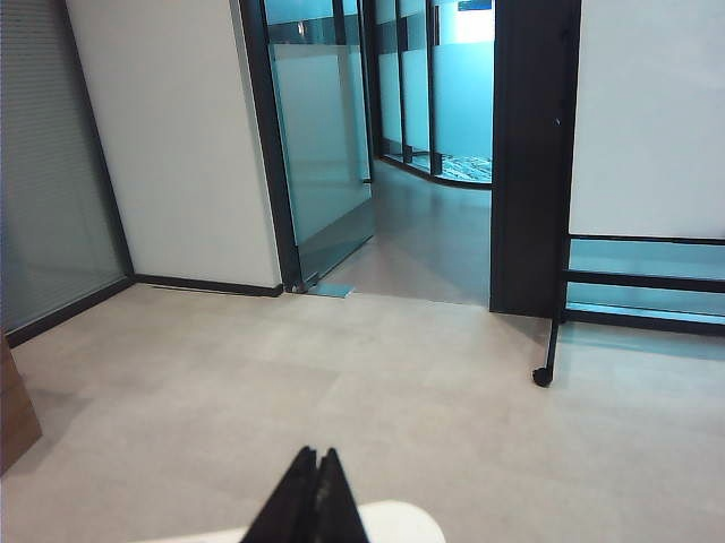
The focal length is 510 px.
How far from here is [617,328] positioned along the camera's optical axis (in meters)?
2.090

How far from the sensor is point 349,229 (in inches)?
123.88

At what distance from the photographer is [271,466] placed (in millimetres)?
1504

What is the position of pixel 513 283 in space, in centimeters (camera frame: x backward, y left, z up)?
(-221.2, -62.1, -5.8)

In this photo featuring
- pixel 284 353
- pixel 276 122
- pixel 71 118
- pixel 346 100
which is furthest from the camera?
pixel 346 100

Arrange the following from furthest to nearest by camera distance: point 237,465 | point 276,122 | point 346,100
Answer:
point 346,100 > point 276,122 > point 237,465

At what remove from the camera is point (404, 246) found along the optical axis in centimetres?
322.5

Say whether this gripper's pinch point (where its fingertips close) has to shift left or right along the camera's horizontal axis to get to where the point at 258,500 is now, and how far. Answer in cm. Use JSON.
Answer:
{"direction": "left", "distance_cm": 28.7}

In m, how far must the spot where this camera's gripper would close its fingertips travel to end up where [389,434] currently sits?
1.571

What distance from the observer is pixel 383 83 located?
4.653 metres

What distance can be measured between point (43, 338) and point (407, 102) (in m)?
3.401

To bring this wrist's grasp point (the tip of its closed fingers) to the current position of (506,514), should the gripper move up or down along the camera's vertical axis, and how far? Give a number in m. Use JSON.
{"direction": "down", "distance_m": 0.571}

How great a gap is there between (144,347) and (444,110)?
3.200 metres

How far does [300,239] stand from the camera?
102.31 inches

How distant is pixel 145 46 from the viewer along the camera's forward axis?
2.362 metres

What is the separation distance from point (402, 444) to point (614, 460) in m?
0.586

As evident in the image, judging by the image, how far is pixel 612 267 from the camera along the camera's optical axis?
1868 millimetres

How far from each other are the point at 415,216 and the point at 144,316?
6.628 feet

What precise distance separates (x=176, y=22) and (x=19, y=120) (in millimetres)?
834

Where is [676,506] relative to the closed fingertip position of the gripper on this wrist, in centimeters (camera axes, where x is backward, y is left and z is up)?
(-116.8, -76.3, -54.3)

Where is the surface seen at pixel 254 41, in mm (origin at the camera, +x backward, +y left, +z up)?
(-2203, 489, 974)

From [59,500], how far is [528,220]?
1842 mm

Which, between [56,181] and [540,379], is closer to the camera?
[540,379]

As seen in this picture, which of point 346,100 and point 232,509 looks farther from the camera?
point 346,100

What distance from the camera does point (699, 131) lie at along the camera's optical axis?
1.508 m

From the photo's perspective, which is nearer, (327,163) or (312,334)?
(312,334)

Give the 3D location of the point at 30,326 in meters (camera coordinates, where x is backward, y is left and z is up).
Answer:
(-2.411, 1.580, -0.264)
